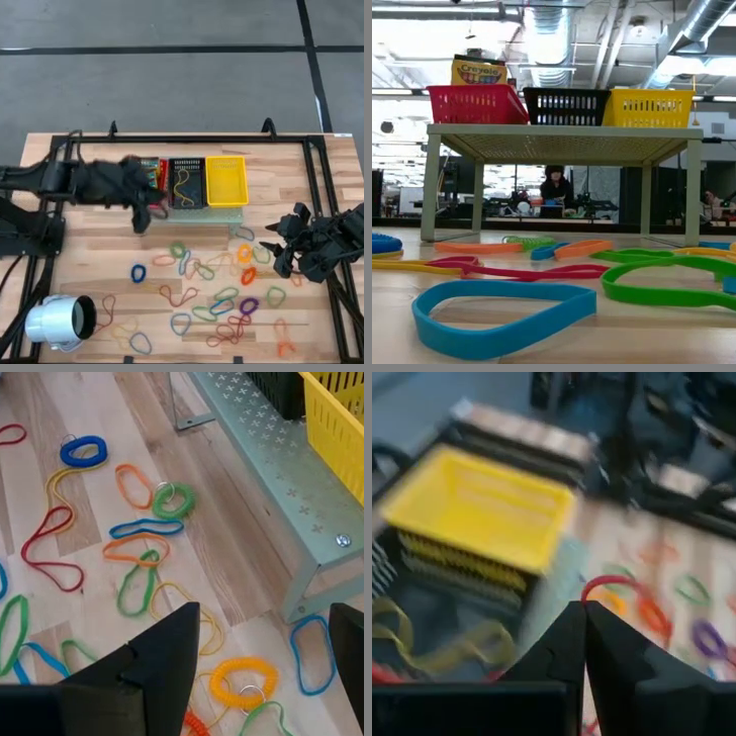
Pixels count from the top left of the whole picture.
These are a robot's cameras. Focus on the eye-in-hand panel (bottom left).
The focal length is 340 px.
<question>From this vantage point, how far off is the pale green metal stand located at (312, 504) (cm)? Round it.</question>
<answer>21</answer>
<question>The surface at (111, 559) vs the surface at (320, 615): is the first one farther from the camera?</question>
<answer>yep</answer>
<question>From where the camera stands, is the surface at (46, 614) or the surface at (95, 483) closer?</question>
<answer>surface at (46, 614)</answer>
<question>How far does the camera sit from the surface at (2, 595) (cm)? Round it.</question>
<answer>37</answer>
